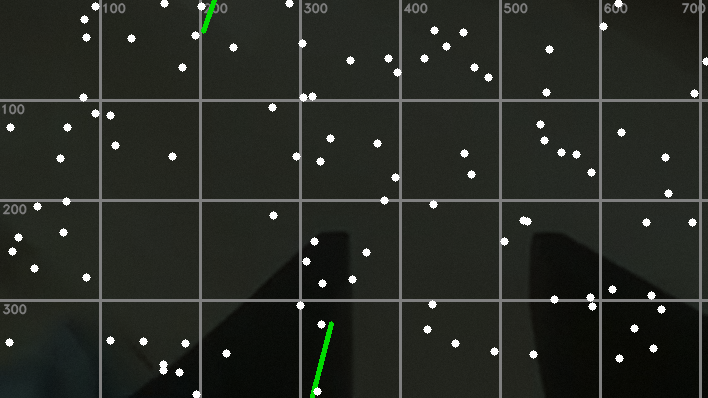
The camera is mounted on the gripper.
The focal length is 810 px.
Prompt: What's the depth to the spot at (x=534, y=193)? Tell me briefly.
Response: I'd estimate 338 mm.

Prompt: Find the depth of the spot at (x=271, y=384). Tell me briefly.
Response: Maybe 68 mm.

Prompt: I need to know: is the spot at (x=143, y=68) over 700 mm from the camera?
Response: no

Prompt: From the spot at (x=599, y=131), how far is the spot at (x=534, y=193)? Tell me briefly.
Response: I get 38 mm.

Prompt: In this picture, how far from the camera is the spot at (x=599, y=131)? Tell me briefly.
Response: 334 mm.

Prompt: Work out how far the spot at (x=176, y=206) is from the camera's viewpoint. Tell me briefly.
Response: Close to 386 mm.

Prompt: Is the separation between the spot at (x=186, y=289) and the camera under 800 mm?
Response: yes

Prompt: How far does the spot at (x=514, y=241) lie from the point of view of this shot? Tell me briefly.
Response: The depth is 338 mm.

